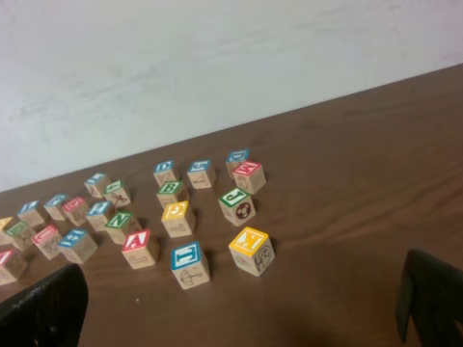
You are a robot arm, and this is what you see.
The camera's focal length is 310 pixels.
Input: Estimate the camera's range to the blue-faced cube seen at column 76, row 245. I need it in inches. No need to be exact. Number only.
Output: 15
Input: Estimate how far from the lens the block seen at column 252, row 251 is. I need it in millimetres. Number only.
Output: 291
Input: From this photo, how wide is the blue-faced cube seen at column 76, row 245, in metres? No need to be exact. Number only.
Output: 0.04
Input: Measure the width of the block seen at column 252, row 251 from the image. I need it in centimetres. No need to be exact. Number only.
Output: 4
